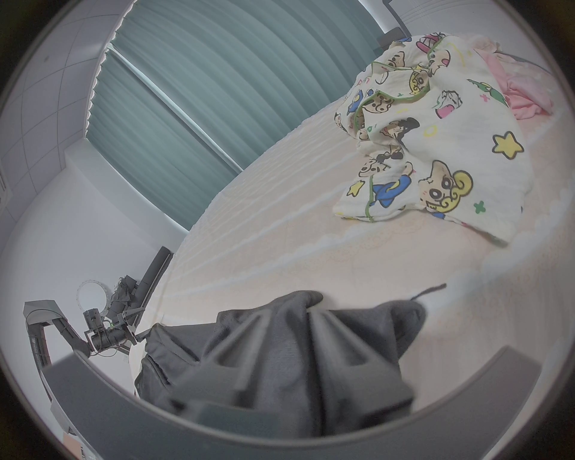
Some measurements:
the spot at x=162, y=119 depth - 110.7cm
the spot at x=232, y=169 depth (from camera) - 153.5cm
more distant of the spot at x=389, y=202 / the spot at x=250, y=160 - The spot at x=250, y=160
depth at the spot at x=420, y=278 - 7.8cm
